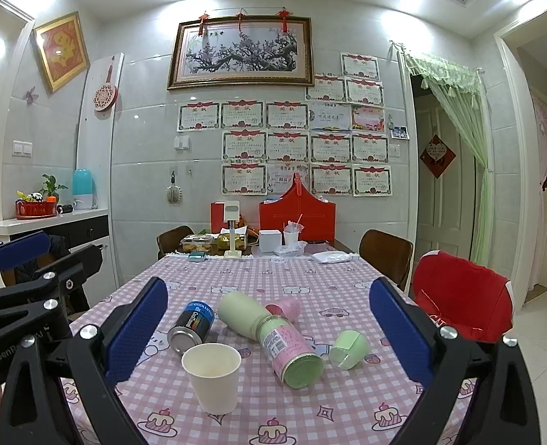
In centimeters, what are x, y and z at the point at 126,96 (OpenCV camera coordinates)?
(-105.8, -89.0, 142.9)

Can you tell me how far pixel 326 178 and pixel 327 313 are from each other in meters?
1.10

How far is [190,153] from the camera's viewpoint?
1502 millimetres

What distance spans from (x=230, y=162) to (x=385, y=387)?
143.3 centimetres

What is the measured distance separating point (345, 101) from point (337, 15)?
75.3 cm

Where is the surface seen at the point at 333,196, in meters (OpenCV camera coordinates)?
(0.379, -0.162, 1.557)

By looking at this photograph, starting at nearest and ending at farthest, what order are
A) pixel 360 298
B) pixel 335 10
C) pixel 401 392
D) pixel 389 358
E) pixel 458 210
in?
pixel 401 392 < pixel 389 358 < pixel 360 298 < pixel 335 10 < pixel 458 210

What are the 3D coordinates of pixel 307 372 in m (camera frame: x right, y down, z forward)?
(0.050, 0.220, 0.322)

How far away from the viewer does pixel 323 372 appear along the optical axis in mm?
360

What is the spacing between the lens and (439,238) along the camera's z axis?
210.4cm

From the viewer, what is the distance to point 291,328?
39.6 cm

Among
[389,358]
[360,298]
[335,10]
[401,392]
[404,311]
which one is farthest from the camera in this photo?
[335,10]

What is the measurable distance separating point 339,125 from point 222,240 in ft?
3.33

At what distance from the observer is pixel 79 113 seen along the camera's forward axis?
1392 mm

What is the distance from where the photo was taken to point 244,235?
3.881 ft

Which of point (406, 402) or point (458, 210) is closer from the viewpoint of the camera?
point (406, 402)

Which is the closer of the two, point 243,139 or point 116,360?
point 116,360

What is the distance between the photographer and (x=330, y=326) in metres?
0.51

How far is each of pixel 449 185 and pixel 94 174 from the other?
2988 millimetres

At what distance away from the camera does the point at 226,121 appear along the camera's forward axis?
148.1 centimetres

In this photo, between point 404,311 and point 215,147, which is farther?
point 215,147

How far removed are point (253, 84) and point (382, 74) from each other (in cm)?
91.4

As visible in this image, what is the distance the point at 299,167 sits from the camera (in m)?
1.53
